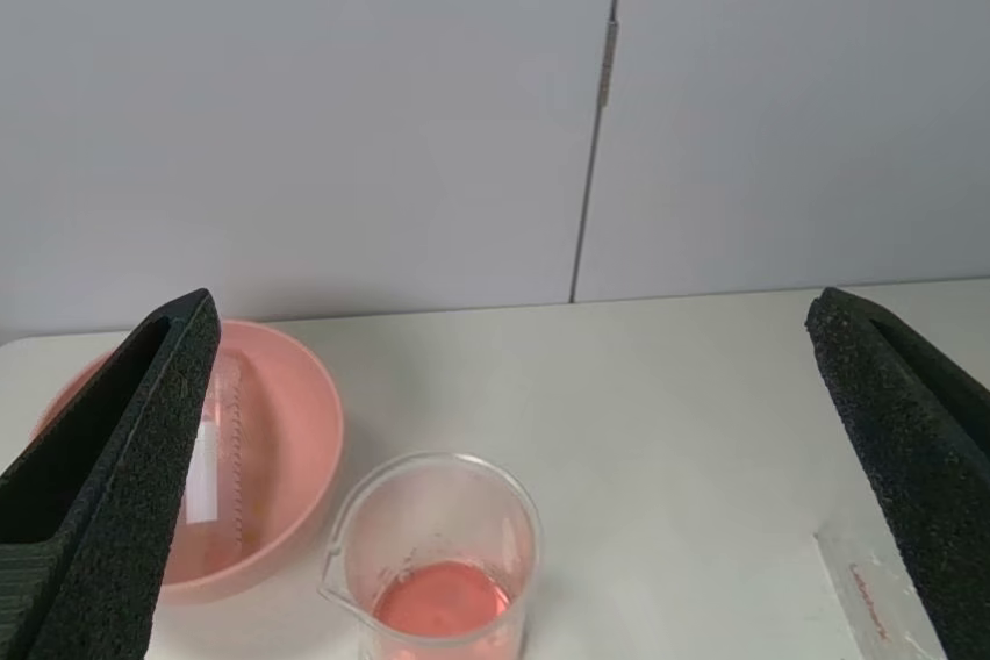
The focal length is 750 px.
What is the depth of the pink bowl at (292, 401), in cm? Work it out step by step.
True size ≈ 12.9 cm
Edge pixels: (234, 593), (293, 338)
Apparent size = √((293 - 234)² + (593 - 338)²) = 262 px
Distance = focal length × true size / apparent size = 750 × 12.9 / 262 = 36.9 cm
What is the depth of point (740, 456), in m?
0.43
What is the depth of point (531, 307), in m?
0.51
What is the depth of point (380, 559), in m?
0.36
